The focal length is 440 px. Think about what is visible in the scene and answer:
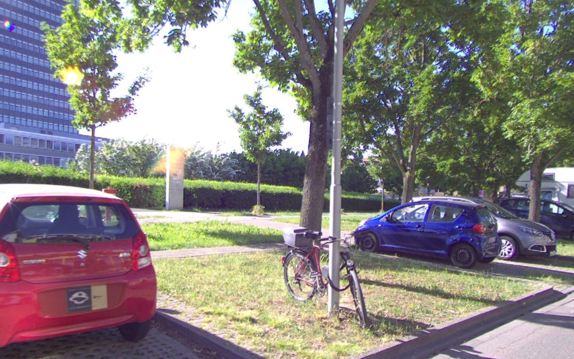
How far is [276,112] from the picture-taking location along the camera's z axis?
2198cm

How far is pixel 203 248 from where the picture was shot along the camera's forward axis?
9502 millimetres

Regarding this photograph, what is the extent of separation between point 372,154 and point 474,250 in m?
29.6

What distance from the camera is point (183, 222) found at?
14020 mm

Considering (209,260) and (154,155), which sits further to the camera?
(154,155)

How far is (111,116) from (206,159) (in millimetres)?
38025

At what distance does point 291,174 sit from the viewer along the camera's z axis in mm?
63543

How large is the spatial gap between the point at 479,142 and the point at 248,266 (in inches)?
1258

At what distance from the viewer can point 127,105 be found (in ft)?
49.0

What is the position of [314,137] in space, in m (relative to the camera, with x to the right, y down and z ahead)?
(1.83, -2.78, 31.68)

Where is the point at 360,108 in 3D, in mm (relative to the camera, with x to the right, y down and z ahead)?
(3070, -2918, 19834)

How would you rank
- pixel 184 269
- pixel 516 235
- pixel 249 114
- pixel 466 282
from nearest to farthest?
pixel 184 269 < pixel 466 282 < pixel 516 235 < pixel 249 114

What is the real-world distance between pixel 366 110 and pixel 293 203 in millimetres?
12867

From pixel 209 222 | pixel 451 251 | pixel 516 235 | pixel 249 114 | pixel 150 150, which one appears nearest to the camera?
pixel 451 251

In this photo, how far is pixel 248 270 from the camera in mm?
7885

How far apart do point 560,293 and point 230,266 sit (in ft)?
18.7

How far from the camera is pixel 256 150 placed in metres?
22.6

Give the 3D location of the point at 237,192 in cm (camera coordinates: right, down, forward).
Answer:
(-311, 76, 2727)

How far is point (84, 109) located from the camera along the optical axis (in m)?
13.2

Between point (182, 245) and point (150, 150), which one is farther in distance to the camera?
point (150, 150)

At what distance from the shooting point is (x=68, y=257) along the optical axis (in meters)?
3.44

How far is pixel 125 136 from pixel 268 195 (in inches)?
705

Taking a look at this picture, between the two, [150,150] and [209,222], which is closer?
[209,222]
